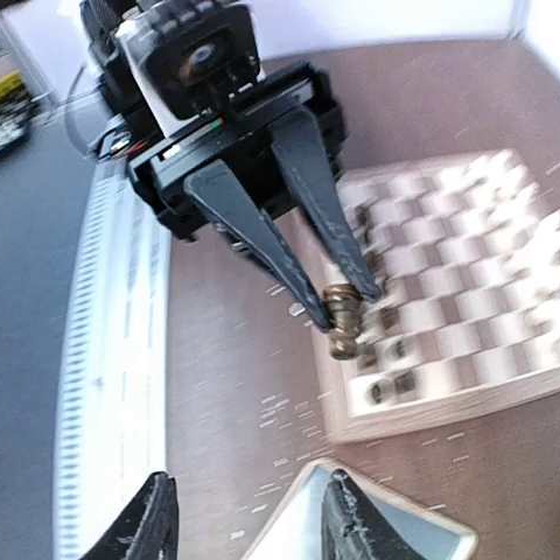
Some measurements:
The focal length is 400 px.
the chessboard located at <483, 326> left-right offset relative to the gripper: right by 22.2 cm
the chessboard located at <483, 326> forward offset from the jaw tips along the gripper's axis: 21.2 cm
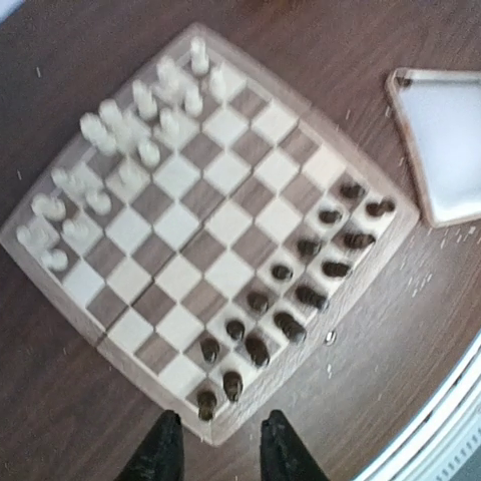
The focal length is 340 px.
the chessboard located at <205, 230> left-right offset relative to the gripper: left by 1.4 cm
the chessboard forward offset from the jaw tips along the gripper's axis: 19.5 cm
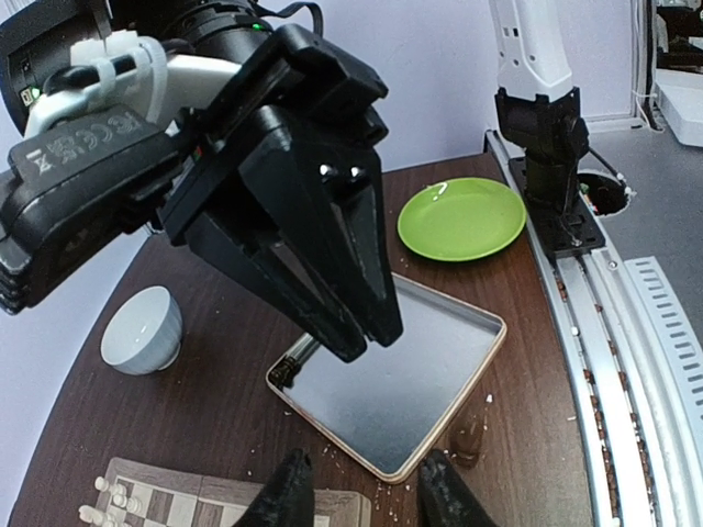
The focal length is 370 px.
the green plate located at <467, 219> left-right offset relative to the gripper: right by 12.0 cm
the board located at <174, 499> forward offset from the jaw tips along the gripper's axis: 8.7 cm
